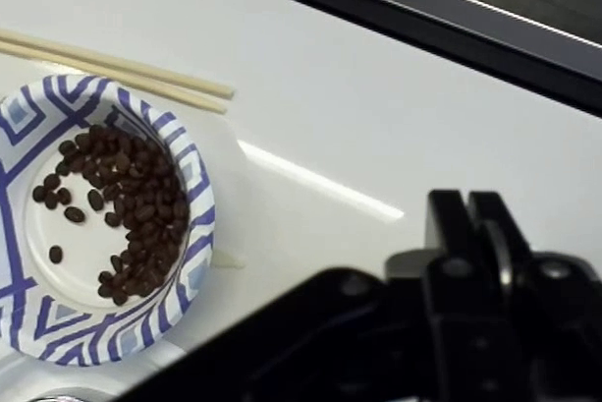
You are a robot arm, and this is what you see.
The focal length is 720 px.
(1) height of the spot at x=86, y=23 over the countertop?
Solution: 0.000 m.
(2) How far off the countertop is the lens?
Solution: 0.374 m.
